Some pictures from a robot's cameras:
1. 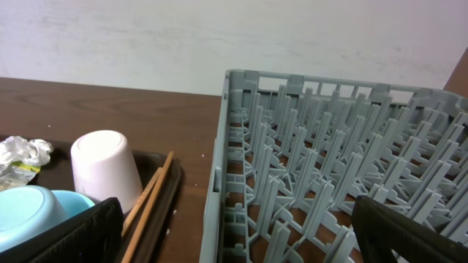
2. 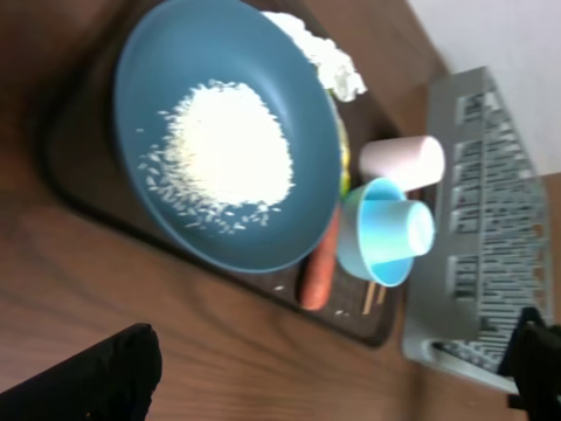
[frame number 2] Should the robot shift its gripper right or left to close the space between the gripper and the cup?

Right.

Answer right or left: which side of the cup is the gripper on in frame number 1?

Right.

